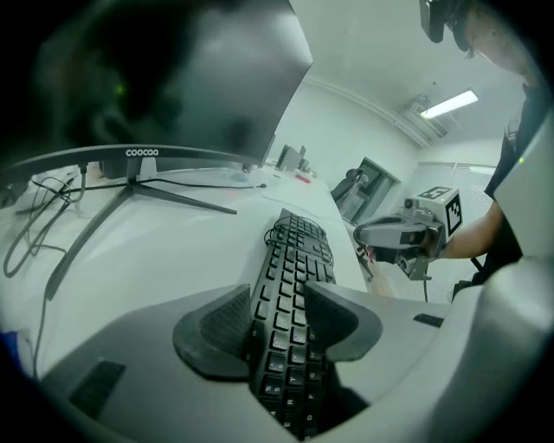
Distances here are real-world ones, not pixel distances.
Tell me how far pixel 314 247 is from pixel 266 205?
0.20m

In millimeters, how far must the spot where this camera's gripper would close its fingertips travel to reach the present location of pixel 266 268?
66

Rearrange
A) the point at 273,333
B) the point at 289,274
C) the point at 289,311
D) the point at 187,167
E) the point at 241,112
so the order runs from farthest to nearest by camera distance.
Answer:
the point at 187,167 → the point at 241,112 → the point at 289,274 → the point at 289,311 → the point at 273,333

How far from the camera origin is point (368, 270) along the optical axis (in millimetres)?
1824

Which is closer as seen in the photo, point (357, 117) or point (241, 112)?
point (241, 112)

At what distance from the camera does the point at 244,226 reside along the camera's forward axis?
0.848 ft

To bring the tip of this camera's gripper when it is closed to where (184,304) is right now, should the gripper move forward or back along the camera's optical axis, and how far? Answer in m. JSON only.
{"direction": "back", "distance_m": 0.053}

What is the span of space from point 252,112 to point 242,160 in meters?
0.12

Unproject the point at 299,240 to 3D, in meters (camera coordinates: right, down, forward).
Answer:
(0.039, 0.040, 0.250)

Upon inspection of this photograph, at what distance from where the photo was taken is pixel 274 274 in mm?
163

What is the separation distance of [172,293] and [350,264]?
34.1cm

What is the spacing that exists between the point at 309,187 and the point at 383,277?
88.43 inches

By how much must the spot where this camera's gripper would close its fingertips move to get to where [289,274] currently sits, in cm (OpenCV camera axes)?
(0.6, 2.2, 6.1)

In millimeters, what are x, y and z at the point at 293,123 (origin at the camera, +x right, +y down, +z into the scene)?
(375, -2587, 3032)

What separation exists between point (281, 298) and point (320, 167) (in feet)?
11.97

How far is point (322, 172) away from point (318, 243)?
3481 mm

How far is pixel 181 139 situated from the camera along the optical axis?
14.9cm

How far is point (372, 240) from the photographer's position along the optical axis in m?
0.17

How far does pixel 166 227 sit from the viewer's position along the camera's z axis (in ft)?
0.56

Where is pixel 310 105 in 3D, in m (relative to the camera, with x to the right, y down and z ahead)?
(0.833, -3.034, 2.785)

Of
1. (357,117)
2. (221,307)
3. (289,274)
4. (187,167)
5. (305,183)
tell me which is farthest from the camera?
(357,117)

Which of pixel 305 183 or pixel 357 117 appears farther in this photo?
pixel 357 117

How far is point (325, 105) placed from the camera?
2.71 m

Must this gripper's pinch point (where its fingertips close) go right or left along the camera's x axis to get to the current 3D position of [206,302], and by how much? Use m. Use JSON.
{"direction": "left", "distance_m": 0.051}

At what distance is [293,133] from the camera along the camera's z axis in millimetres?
3127

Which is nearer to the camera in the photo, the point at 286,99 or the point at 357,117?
the point at 286,99

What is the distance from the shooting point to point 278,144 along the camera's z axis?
3.30 meters
